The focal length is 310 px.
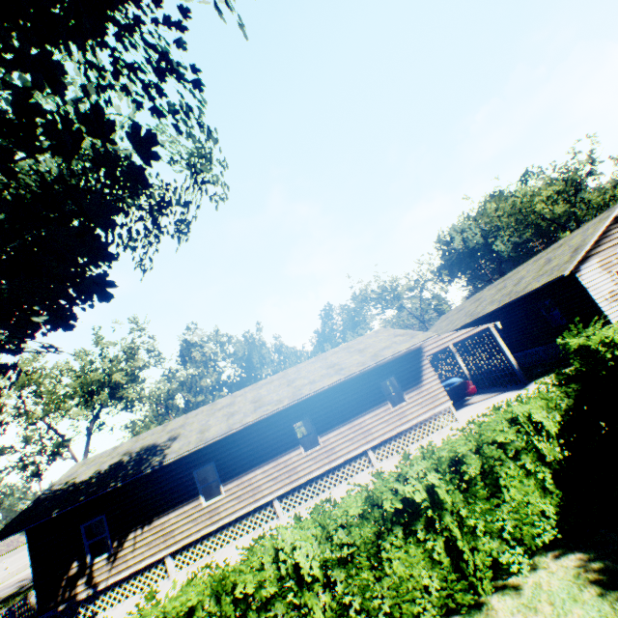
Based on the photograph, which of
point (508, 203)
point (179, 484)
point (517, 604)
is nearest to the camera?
point (517, 604)

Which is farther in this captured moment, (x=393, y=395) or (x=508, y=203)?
(x=508, y=203)

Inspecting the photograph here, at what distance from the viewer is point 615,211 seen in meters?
17.3

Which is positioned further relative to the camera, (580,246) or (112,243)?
(580,246)

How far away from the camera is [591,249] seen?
55.8ft

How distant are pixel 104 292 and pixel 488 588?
9.08m

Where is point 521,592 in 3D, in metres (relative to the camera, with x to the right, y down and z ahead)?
(3.42, 4.55, 4.96)

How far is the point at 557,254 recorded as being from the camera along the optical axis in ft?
62.8

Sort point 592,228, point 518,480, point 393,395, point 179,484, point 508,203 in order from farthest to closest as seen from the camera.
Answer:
1. point 508,203
2. point 393,395
3. point 592,228
4. point 179,484
5. point 518,480

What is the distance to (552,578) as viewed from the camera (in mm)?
4945

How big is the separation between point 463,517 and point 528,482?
1.39 metres

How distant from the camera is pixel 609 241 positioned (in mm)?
17250

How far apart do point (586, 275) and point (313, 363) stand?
52.1 feet

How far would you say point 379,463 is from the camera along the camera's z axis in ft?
50.1

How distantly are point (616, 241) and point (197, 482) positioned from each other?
83.6 feet

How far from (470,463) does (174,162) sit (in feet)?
47.3

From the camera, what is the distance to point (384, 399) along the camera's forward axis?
636 inches

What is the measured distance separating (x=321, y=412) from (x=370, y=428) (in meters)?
2.60

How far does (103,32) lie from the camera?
5008 millimetres

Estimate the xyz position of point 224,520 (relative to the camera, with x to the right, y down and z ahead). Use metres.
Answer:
(-3.79, 9.50, 13.84)

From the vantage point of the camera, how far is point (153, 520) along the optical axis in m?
13.8

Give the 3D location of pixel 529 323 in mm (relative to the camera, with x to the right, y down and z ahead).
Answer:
(14415, 915, 20188)

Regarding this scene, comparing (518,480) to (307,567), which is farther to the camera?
(518,480)
